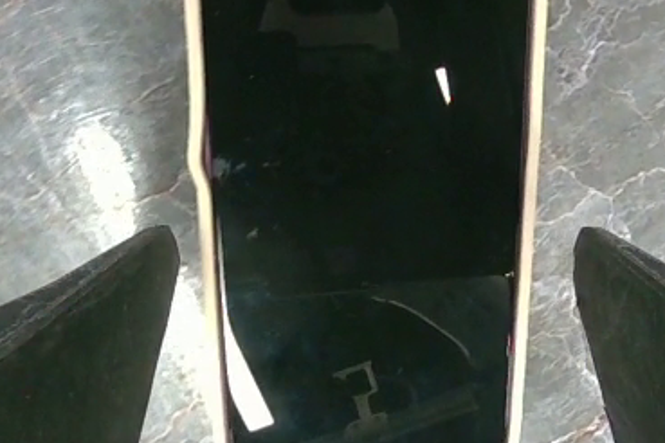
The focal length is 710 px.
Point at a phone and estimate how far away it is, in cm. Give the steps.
Position in the image: (363, 164)
Opposite edges: (191, 173), (537, 173)
Span in pixels = 537 - 191 = 346 px
Actual span: about 7.7 cm
Distance from the camera = focal length * actual span / span in pixels = 710 * 7.7 / 346 = 15.8 cm
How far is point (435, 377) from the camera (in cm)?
17.1
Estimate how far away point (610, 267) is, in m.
0.126
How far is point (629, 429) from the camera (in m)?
0.117
